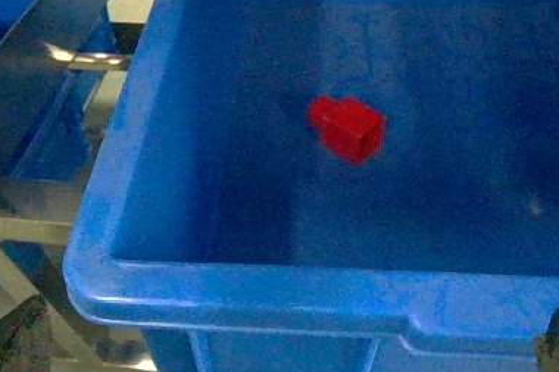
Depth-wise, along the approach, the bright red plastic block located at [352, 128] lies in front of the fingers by 33.5 centimetres.
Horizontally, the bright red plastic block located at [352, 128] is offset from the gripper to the right.
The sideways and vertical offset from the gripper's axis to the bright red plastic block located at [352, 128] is 6.8 centimetres right and 11.6 centimetres down.
